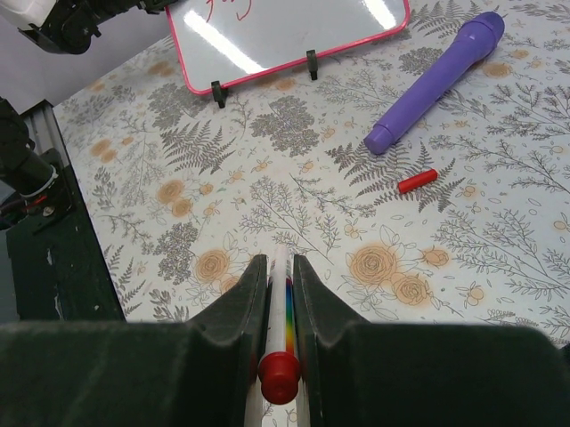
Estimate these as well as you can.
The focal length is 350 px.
I'm wondering how far the black feet at pixel <216, 88> is from the marker at pixel <282, 308>. Use cm. Answer in JSON. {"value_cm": 48.6}
The marker at pixel <282, 308> — depth? Use cm. Answer in JSON. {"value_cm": 10.7}
Estimate how far from the lens the spot at pixel <508, 314> is. Use cm. Answer in JSON. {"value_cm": 27.0}
Depth estimate for the black feet at pixel <216, 88>, please. Use cm. Answer in JSON. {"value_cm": 52.6}
Let me know the depth of the spot at pixel <466, 39>. Use cm. Answer in JSON. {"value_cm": 41.2}
If I'm looking through this camera, how far away is the spot at pixel <402, 201>? Use cm. Answer in JSON. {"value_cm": 35.7}
the depth at the spot at pixel <19, 402>? Use cm. Answer in JSON. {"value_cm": 3.0}
Determine whether the spot at pixel <532, 172> is located at a distance greater than 80 centimeters from the camera. Answer in JSON. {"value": false}
